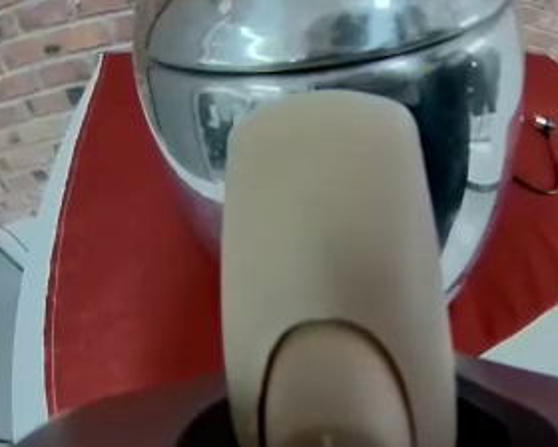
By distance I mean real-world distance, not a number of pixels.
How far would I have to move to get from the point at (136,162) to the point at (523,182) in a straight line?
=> 49.5 centimeters
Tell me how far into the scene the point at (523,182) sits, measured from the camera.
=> 31.3 centimeters
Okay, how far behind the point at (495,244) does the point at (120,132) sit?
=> 11.4 centimeters
